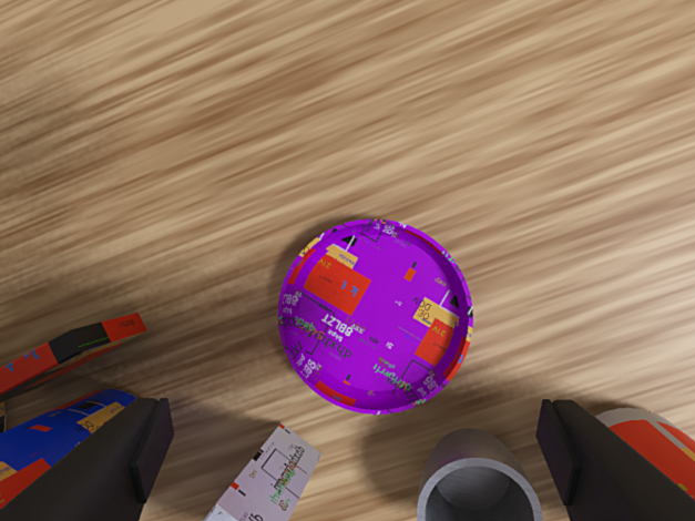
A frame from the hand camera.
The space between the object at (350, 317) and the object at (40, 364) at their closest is 7.0 cm.
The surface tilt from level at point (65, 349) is 1 deg.
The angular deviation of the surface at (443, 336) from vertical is 90 deg.
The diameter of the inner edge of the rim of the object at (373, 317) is 8.0 cm.
